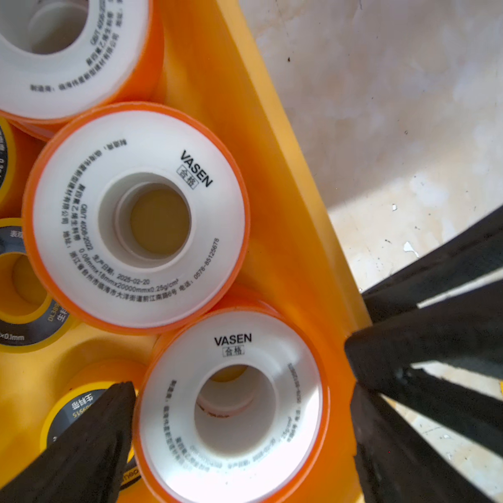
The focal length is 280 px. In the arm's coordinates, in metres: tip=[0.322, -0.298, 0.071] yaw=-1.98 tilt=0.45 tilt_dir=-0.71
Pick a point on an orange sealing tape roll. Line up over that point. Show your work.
Orange sealing tape roll: at (231, 440)
Going straight down, the gripper lands at: (228, 370)
Gap right in the image ≈ 0.000 m
Gap up in the image ≈ -0.017 m
Image right, in the arm's axes = (cos(yaw), sin(yaw)) = (cos(-1.98), sin(-1.98)) = (-0.398, -0.917)
Image up, in the arm's axes = (-sin(yaw), cos(yaw)) = (0.917, -0.398)
Move = gap right · image right + gap up · image up = 0.000 · (-0.398, -0.917) + (-0.017) · (0.917, -0.398) = (-0.016, 0.007) m
Target = tip + move = (0.322, -0.298) + (-0.016, 0.007) = (0.306, -0.291) m
Length of the move = √((-0.016)² + 0.007²) = 0.017 m
Lined up before moving (within 0.02 m)? 0.017 < 0.02, so yes
